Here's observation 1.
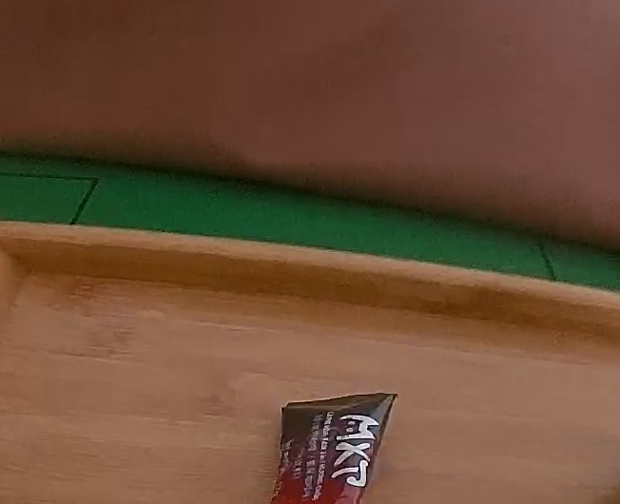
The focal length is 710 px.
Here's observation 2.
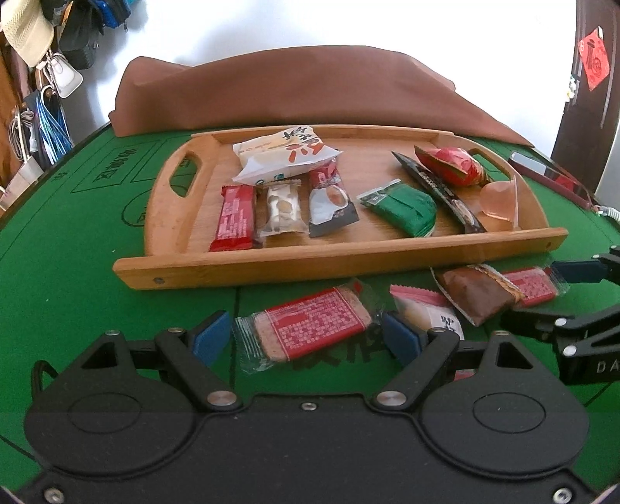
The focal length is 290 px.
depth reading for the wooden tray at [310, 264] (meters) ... 0.17
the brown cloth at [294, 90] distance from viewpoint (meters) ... 0.44
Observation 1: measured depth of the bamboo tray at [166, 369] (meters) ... 0.23
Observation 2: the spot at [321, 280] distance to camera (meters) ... 0.19
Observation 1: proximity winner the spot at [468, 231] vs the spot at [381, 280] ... spot at [381, 280]
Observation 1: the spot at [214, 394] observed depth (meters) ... 0.23
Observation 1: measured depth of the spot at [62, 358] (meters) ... 0.23
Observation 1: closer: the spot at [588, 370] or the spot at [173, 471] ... spot at [173, 471]
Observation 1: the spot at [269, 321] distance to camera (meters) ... 0.26
